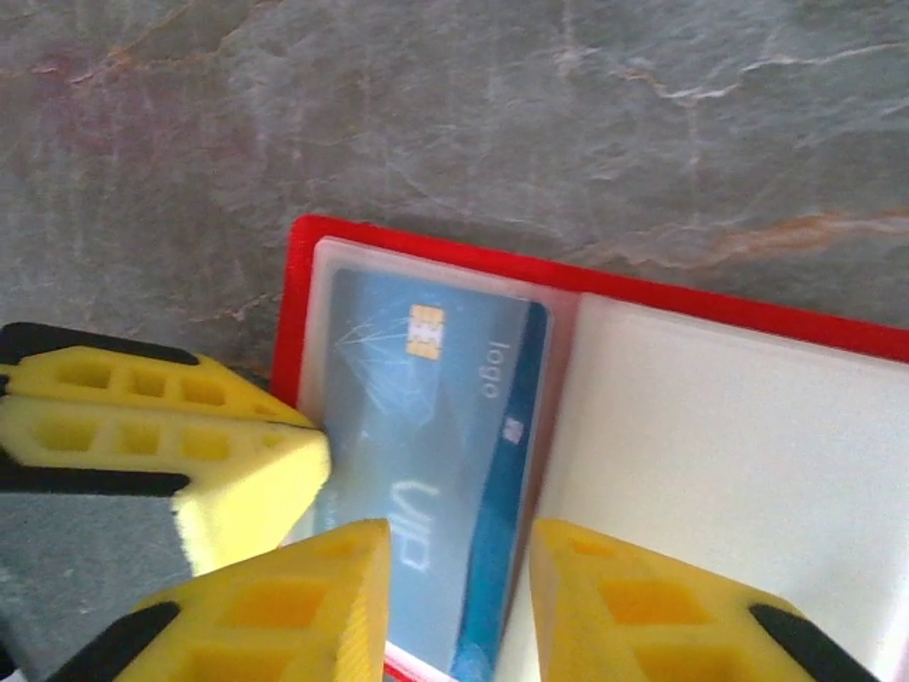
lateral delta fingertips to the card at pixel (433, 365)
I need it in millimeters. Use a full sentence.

The lateral offset of the card at pixel (433, 365) from the gripper fingertips is 6 millimeters left.

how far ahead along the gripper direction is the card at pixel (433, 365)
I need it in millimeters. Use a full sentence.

The forward offset of the card at pixel (433, 365) from the gripper's fingertips along the gripper's axis is 36 millimeters.

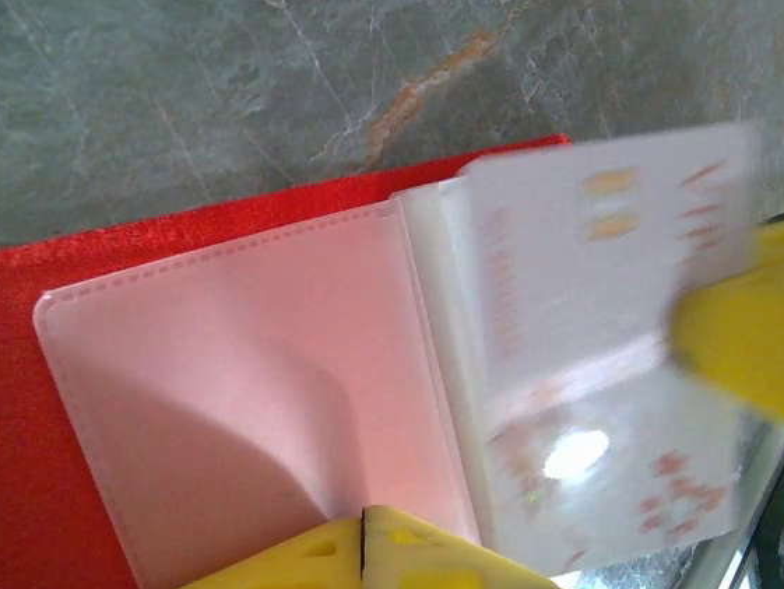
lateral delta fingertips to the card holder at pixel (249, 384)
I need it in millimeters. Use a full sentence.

The lateral offset of the card holder at pixel (249, 384) from the gripper fingertips is 19 millimeters left.

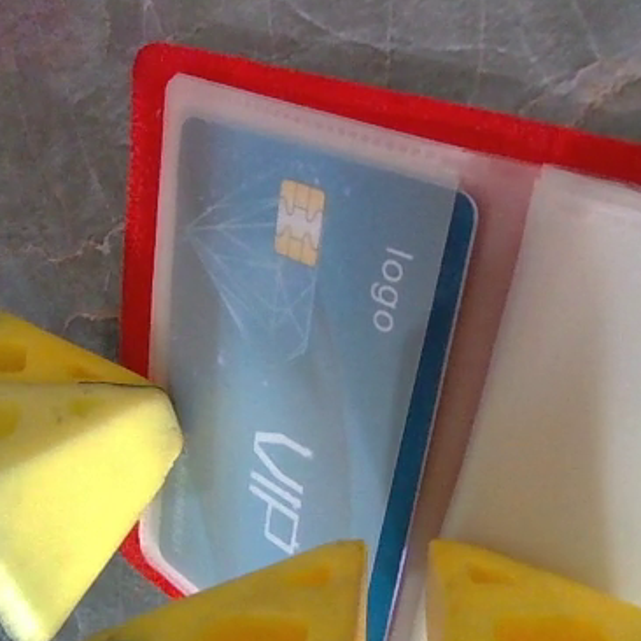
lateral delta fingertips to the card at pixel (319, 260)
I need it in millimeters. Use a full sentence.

The lateral offset of the card at pixel (319, 260) from the gripper fingertips is 12 millimeters left.

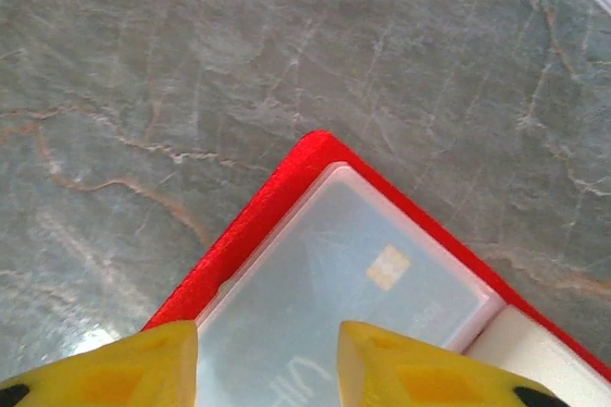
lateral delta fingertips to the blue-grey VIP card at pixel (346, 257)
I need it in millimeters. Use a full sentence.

The lateral offset of the blue-grey VIP card at pixel (346, 257) from the gripper fingertips is 22 millimeters right.

